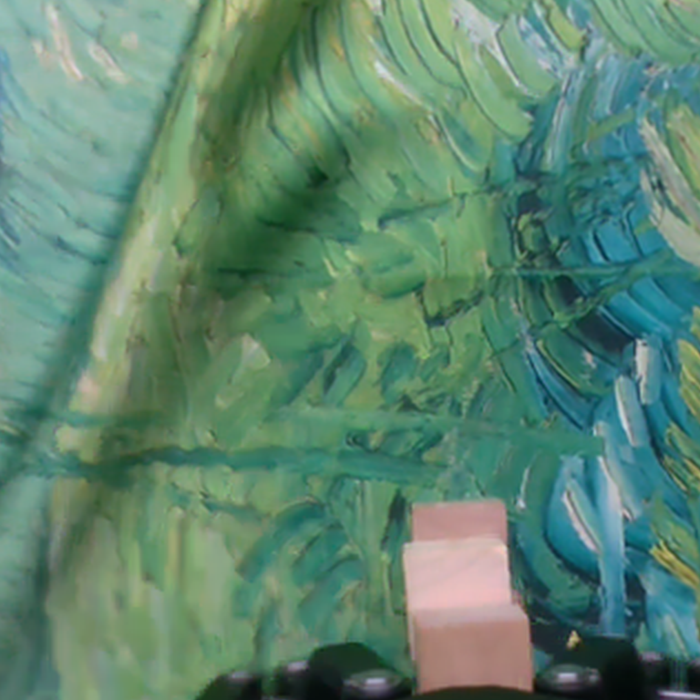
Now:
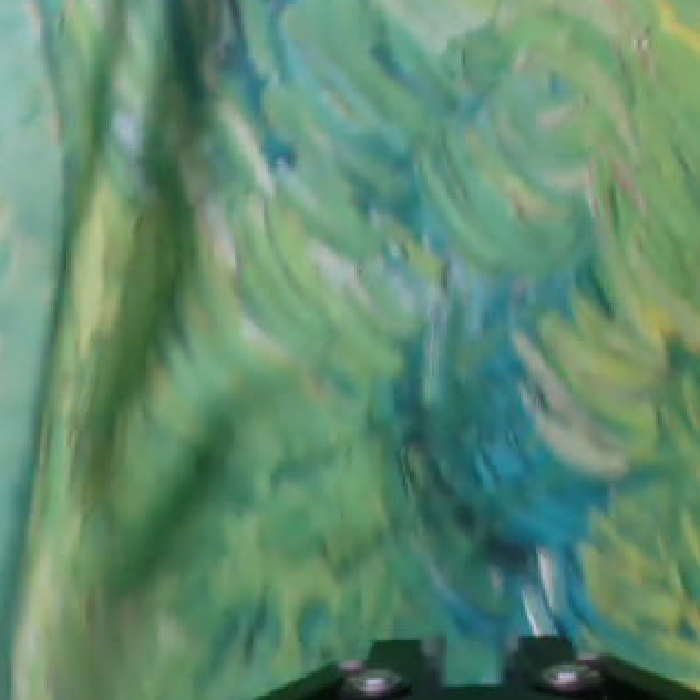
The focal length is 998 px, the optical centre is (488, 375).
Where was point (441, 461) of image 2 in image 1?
[552, 231]
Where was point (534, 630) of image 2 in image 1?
[622, 420]
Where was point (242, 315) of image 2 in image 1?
[378, 52]
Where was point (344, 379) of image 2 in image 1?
[468, 133]
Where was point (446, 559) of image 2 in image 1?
[542, 327]
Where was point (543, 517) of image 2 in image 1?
[647, 305]
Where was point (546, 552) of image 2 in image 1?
[644, 341]
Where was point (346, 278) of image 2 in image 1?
[485, 35]
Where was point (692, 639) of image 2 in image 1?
out of view
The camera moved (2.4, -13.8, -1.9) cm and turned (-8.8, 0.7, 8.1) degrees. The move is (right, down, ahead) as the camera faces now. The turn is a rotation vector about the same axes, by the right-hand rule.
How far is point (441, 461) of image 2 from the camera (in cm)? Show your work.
Match in image 1: (552, 231)
Lens distortion: small
With the camera's turn undone = (552, 231) rotated by (8.8, -0.7, -8.1) degrees = (509, 63)
Shift in y = 63 - 461 = -398 px
Pixels from centre = 63 - 375 = -312 px
Depth = (focal length * move down - pixels from centre * move ahead) / shift = (998 * (-13.8) - (-312) * (-1.9)) / (-398) = (-13772.4 - 592.8) / (-398) = -14365.2 / (-398) = 36.1 cm
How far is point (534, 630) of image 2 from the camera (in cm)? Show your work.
Match in image 1: (622, 420)
Lens distortion: small
With the camera's turn undone = (622, 420) rotated by (8.8, -0.7, -8.1) degrees = (605, 248)
Shift in y = 248 - 630 = -382 px
Pixels from centre = 248 - 375 = -127 px
Depth = (focal length * move down - pixels from centre * move ahead) / shift = (998 * (-13.8) - (-127) * (-1.9)) / (-382) = (-13772.4 - 241.3) / (-382) = -14013.7 / (-382) = 36.7 cm
